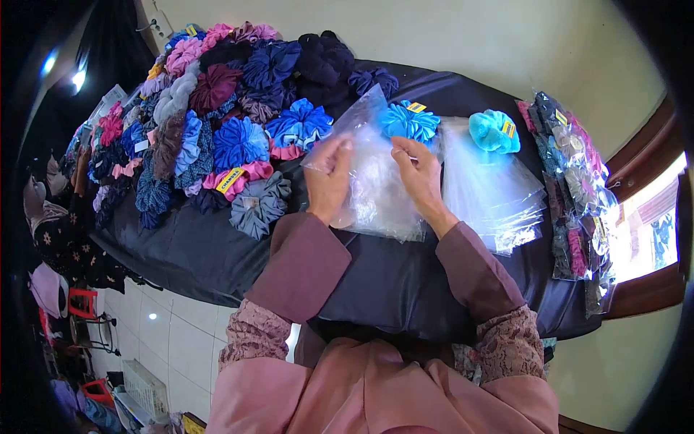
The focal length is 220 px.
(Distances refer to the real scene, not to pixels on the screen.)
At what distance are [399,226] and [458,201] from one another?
0.125 metres

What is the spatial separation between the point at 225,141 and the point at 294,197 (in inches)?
7.18

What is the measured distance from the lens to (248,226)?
367 millimetres

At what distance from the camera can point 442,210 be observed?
12.32 inches

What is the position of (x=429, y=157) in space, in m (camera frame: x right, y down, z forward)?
(0.121, -0.105, 0.324)

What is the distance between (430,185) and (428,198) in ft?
0.063

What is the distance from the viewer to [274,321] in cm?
29.5

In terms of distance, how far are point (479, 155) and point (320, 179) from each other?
1.159 feet

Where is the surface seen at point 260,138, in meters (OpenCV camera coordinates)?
(-0.188, -0.172, 0.399)

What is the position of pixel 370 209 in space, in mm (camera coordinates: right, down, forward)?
(30, -25, 384)

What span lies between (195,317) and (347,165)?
1305mm

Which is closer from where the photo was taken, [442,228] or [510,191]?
[442,228]

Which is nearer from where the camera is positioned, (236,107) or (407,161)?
(407,161)

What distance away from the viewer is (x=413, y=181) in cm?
32.0

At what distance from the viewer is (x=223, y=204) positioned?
1.302 feet

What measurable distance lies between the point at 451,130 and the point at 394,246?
0.305 metres

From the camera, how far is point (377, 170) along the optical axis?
1.315 ft

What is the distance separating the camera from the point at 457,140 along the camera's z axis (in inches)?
16.91

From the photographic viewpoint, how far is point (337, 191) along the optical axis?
0.322m

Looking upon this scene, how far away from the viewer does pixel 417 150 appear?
335 millimetres

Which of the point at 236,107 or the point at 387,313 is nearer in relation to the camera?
the point at 387,313
